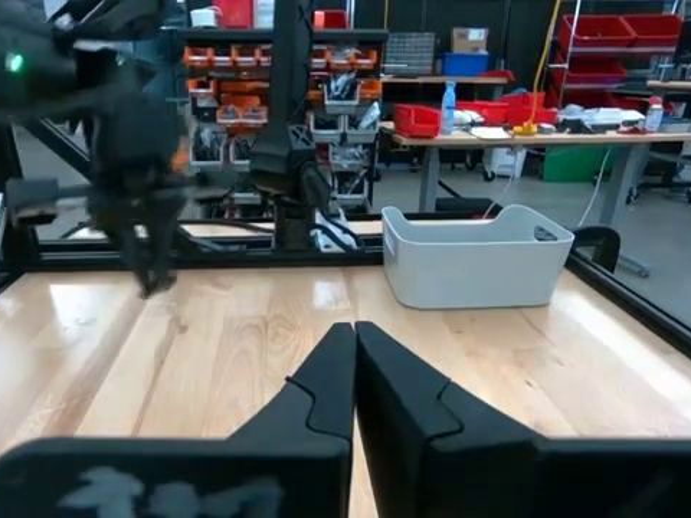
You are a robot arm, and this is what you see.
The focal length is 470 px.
Question: From the camera's point of view, is point (470, 161) more than 2.6 m away?
Answer: Yep

Question: Along the viewing direction, how far away is point (396, 61)? Answer in meters.
Answer: ~3.85 m

Question: How far is point (215, 182) from where the picture was taken? Answer in meters.
Answer: ~0.40 m

Question: How far apart are point (467, 363) and point (396, 61) in real space, point to point? Answer in meters.
Answer: ~3.82 m

Question: Can you see whether point (467, 363) or point (445, 25) is farther from the camera?
Answer: Point (445, 25)

Question: Distance of point (457, 374) from the lens? Answer in meters.
Answer: ~0.42 m

Question: Say the depth of point (678, 154). Answer in meters.
Answer: ~3.79 m

